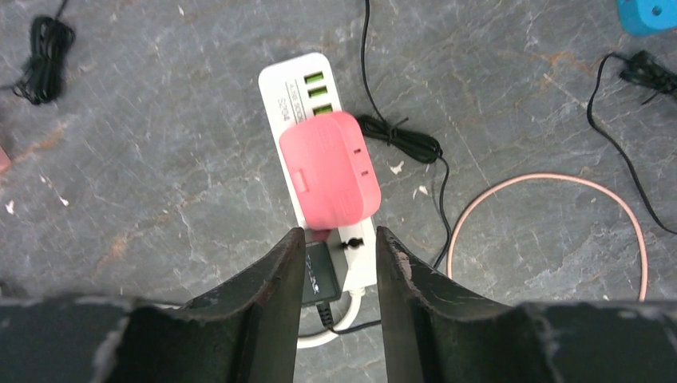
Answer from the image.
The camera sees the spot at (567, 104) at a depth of 24.2 centimeters.
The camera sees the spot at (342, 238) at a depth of 23.3 centimeters.
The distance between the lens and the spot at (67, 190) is 27.6 centimeters.
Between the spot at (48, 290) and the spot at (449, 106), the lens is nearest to the spot at (449, 106).
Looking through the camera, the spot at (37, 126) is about 27.2 centimeters away.
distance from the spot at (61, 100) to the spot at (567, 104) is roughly 38.0 centimeters
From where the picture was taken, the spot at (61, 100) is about 26.8 centimeters away.
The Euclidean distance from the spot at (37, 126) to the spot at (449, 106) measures 32.1 centimeters.
